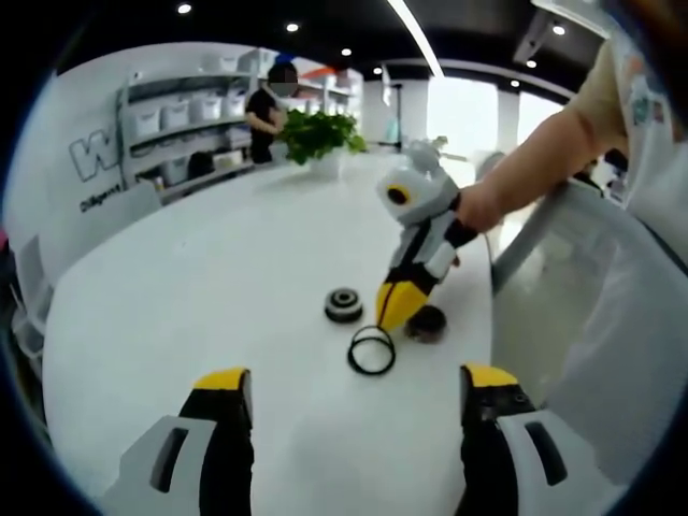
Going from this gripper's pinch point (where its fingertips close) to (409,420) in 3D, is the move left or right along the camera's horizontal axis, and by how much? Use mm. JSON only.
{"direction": "right", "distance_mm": 41}

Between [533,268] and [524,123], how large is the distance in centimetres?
411.0

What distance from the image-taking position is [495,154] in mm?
867

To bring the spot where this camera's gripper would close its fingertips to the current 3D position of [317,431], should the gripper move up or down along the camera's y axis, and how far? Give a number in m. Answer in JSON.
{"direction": "down", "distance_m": 0.070}

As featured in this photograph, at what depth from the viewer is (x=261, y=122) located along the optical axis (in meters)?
1.358

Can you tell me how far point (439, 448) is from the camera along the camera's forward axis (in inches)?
4.88

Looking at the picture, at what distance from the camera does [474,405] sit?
2.65 inches

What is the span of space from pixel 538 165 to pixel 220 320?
1.429 feet

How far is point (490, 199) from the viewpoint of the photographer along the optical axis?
9.15 inches

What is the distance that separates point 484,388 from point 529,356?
141.6cm

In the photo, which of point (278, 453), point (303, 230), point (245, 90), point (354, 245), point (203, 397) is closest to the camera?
point (203, 397)

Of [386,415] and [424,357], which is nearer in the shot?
[386,415]

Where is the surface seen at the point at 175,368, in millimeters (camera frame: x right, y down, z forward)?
(-189, 110, 173)

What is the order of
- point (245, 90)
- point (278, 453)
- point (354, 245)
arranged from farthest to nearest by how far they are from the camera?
point (245, 90) → point (354, 245) → point (278, 453)

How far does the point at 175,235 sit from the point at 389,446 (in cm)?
63.0

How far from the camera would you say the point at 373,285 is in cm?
29.7

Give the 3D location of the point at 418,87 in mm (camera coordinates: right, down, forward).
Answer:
(1517, -4083, 3933)

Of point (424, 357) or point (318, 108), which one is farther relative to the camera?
point (318, 108)

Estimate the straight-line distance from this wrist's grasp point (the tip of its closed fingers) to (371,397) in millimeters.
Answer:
76

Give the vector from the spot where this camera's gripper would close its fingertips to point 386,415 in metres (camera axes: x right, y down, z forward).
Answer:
(0.024, 0.061, 0.039)

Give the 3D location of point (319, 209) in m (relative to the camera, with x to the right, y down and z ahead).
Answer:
(-0.081, -0.141, 0.555)

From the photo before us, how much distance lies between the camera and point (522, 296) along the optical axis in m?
1.401

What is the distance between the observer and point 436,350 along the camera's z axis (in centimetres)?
20.7

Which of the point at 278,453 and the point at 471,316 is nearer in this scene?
the point at 278,453

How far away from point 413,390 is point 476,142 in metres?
5.490

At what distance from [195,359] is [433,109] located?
5.668 m

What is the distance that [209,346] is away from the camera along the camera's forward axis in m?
0.204
